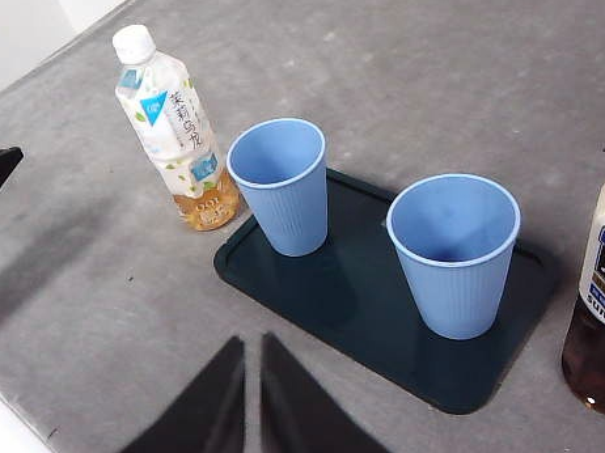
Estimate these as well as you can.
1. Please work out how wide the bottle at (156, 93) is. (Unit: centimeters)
6.1 centimeters
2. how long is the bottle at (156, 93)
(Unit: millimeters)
210 millimeters
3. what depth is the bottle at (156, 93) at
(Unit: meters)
0.490 meters
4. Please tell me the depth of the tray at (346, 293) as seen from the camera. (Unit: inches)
19.7 inches
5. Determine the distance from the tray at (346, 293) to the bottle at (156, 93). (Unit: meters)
0.231 meters
